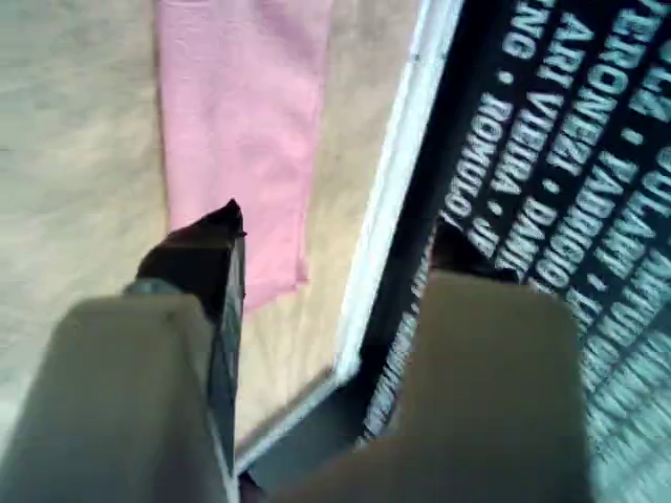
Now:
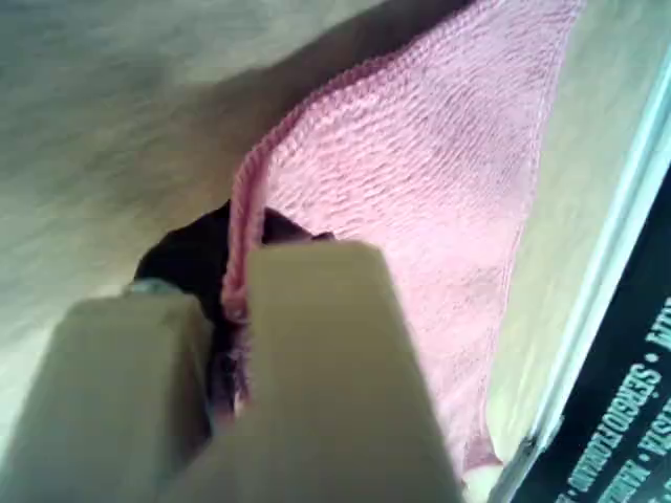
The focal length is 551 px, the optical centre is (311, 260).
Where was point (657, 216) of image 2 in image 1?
[419, 196]
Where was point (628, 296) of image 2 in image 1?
[405, 258]
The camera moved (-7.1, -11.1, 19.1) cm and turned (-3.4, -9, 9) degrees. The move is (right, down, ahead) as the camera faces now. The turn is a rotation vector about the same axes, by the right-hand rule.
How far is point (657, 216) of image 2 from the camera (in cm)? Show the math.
Same point in image 1: (419, 196)
Lens distortion: small
With the camera's turn undone = (419, 196) rotated by (3.4, 9, -9) degrees = (499, 135)
Parallax in x = 499 - 657 = -158 px
Pixels from centre = 499 - 311 = 188 px
Depth = (focal length * move right - pixels from centre * move ahead) / parallax = (551 * (-7.1) - 188 * 19.1) / (-158) = (-3912.1 - 3590.8) / (-158) = -7502.9 / (-158) = 47.5 cm
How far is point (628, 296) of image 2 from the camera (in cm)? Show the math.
Same point in image 1: (405, 258)
Lens distortion: small
With the camera's turn undone = (405, 258) rotated by (3.4, 9, -9) degrees = (493, 202)
Parallax in x = 493 - 628 = -135 px
Pixels from centre = 493 - 311 = 182 px
Depth = (focal length * move right - pixels from centre * move ahead) / parallax = (551 * (-7.1) - 182 * 19.1) / (-135) = (-3912.1 - 3476.2) / (-135) = -7388.3 / (-135) = 54.7 cm
